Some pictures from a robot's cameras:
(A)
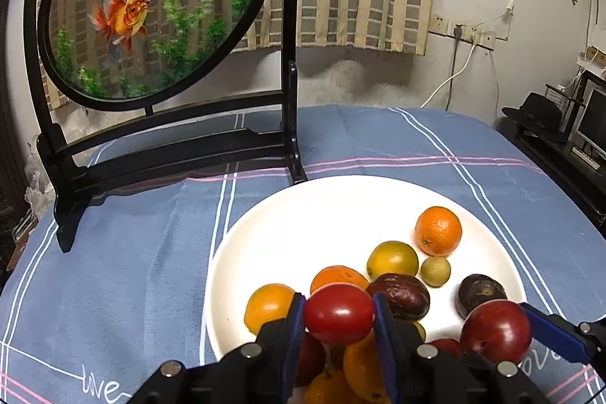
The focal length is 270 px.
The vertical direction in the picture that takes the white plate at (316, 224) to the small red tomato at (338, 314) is down.
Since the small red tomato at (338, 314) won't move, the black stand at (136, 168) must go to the right in the image to meet it.
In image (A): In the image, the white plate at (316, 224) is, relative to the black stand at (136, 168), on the right.
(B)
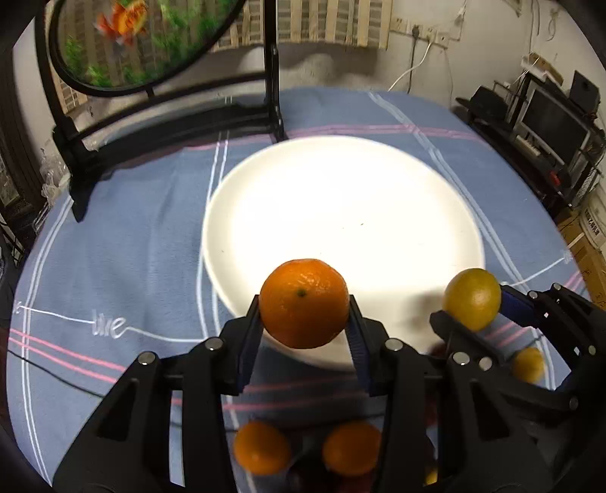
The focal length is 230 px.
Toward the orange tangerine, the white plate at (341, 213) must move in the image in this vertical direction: down.
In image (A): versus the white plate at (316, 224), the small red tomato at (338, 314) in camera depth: closer
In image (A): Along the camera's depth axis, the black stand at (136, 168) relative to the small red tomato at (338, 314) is farther.
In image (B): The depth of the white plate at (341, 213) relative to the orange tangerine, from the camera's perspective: farther.
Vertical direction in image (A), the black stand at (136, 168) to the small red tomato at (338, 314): down.
